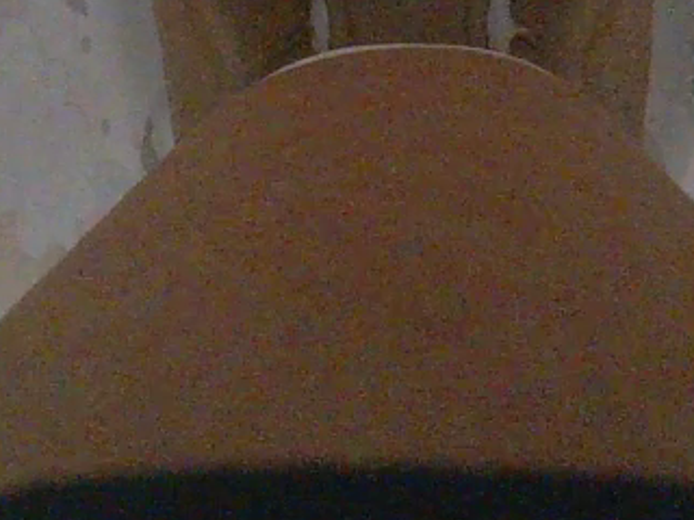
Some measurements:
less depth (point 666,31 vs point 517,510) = point 517,510
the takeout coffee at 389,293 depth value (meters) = 0.062
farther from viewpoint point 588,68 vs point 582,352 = point 588,68
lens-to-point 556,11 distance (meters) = 0.192
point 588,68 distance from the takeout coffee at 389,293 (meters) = 0.141
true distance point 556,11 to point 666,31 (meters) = 0.042
